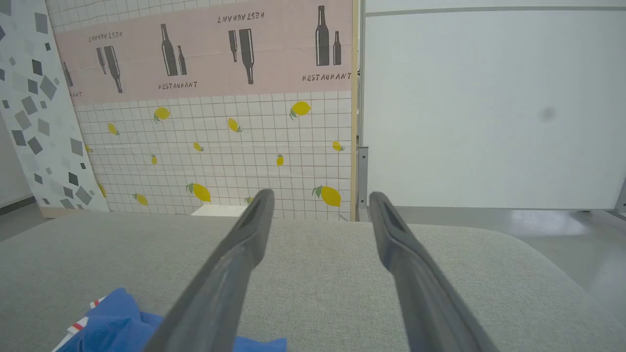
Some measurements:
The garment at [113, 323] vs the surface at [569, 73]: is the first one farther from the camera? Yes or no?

No

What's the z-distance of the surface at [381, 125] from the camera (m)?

1.069 m

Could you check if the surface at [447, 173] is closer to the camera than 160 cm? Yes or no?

Yes

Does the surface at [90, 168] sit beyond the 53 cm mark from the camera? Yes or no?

Yes

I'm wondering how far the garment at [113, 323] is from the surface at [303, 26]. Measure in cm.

90.0 cm

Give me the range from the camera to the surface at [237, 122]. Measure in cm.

97.5 cm

